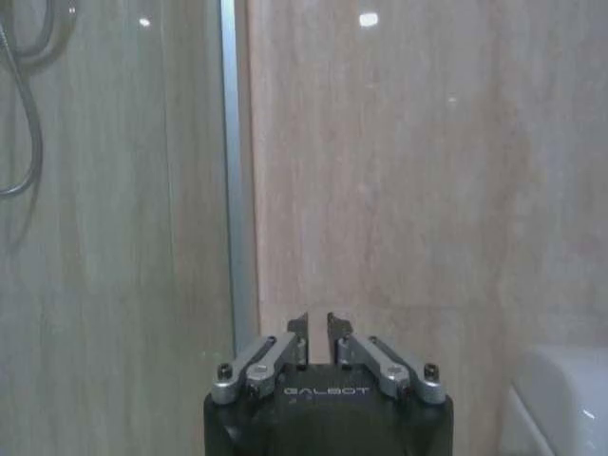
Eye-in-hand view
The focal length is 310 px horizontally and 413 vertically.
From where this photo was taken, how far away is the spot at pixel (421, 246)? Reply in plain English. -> The distance from the camera to the spot at pixel (421, 246) is 464 millimetres.
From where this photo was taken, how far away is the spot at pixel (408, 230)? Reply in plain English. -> The distance from the camera to the spot at pixel (408, 230) is 468 millimetres.
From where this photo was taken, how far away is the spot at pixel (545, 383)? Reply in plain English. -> The distance from the camera to the spot at pixel (545, 383) is 334 millimetres.
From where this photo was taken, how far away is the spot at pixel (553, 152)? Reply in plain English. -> The distance from the camera to the spot at pixel (553, 152) is 415 millimetres.
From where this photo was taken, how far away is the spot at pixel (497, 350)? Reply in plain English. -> The distance from the camera to the spot at pixel (497, 350) is 443 millimetres.
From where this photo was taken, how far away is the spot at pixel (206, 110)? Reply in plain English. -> The distance from the camera to the spot at pixel (206, 110) is 494 millimetres.
